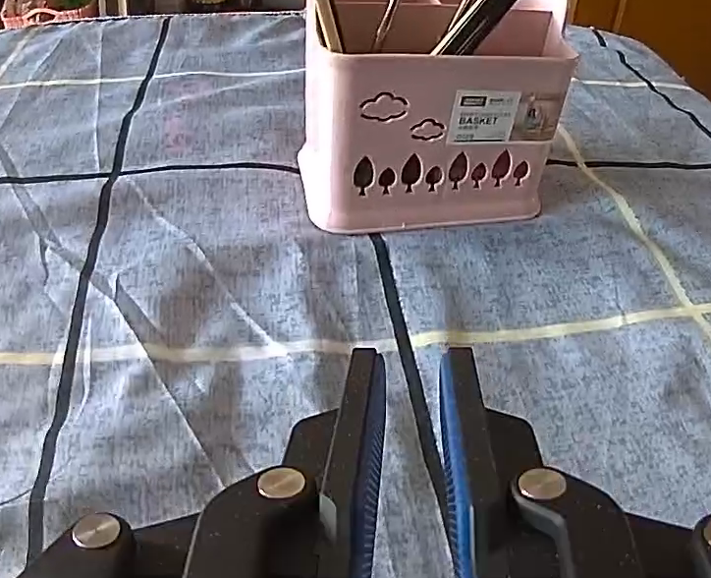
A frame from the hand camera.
The spot at pixel (651, 43) vs the spot at pixel (124, 258): is the first one farther from the camera?
Answer: Yes
The spot at pixel (573, 438) vs the spot at pixel (529, 167): is the first one farther from the camera?
Answer: No
The spot at pixel (192, 530) vs the spot at pixel (432, 169): is the first one farther from the camera?
Answer: No
From this vantage point, how far off is the spot at pixel (689, 507)? Answer in cm. Reply in plain English.
Answer: From where the picture was taken, the spot at pixel (689, 507) is about 22.1 cm away.
